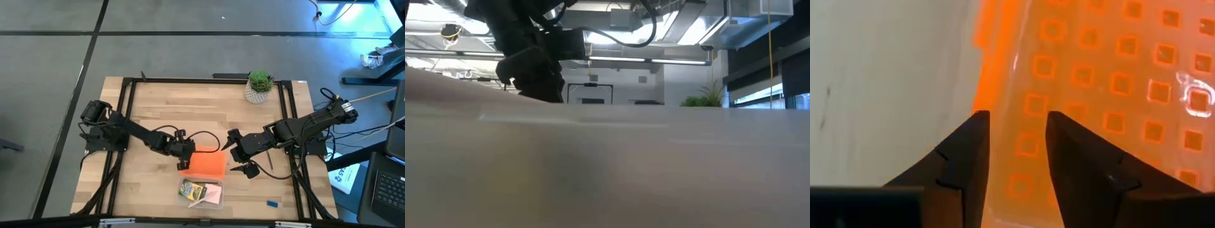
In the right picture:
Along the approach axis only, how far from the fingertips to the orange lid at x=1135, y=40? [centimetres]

About 4.8 centimetres.

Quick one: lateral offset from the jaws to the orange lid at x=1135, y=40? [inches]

2.3 inches to the right.

